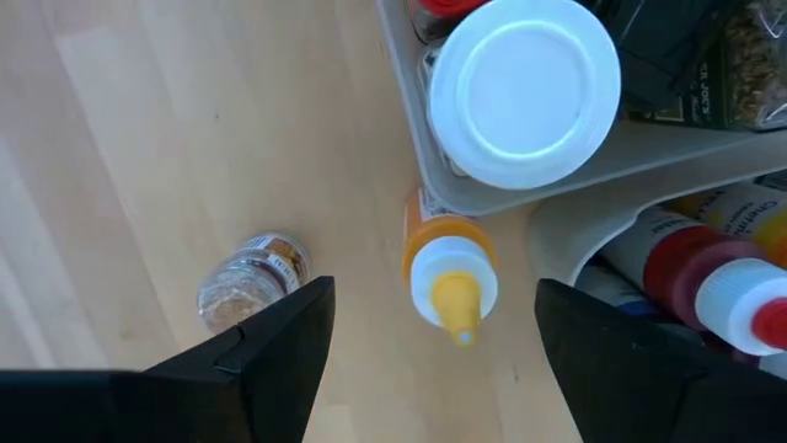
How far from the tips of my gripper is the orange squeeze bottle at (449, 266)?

My estimate: 1.5 centimetres.

